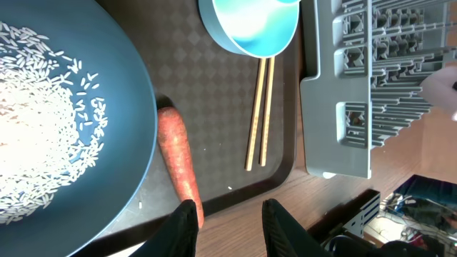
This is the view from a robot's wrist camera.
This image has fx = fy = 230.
Aligning the claw with the blue bowl at pixel (250, 25) in the tool frame takes 24 millimeters right and 61 millimeters up.
The TCP reaches the black tray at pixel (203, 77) after a tool-frame translation of 29 millimeters left, 10 millimeters up and 186 millimeters forward.
The forward offset of the blue bowl at pixel (250, 25) from the gripper's fingertips along the gripper's pointing direction is 234 millimeters.
Along the tool axis, the carrot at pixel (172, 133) sits beyond the tool tip by 124 millimeters.
Measured sideways from the fingers, the position of the carrot is 54 millimeters left.
